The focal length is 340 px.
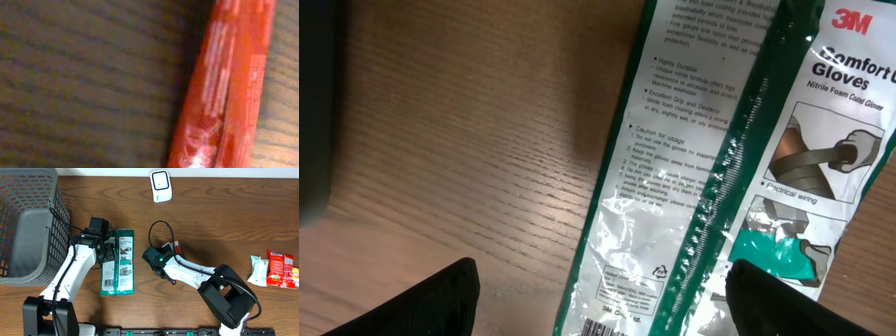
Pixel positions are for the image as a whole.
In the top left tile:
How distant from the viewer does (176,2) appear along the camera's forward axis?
3.57 inches

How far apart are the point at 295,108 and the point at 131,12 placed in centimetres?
7.3

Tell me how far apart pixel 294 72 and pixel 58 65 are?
80 mm

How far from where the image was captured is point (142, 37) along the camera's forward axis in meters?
0.089

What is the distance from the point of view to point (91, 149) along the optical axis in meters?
0.089

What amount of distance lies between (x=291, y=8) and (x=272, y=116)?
38mm

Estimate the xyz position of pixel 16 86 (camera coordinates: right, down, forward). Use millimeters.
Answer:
(-28, 1, 79)

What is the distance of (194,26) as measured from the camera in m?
0.094

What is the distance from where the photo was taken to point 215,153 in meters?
0.091

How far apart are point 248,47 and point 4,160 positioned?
0.065 metres

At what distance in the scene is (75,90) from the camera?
8.5cm

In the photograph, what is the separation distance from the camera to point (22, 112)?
0.081 meters

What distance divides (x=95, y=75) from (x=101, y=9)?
16mm

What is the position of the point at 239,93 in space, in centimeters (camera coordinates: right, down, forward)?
(2.5, 0.3, 8.9)

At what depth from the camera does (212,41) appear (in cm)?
8.8

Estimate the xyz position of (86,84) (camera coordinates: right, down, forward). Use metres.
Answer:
(-0.015, 0.000, 0.085)

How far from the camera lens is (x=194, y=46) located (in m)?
0.096
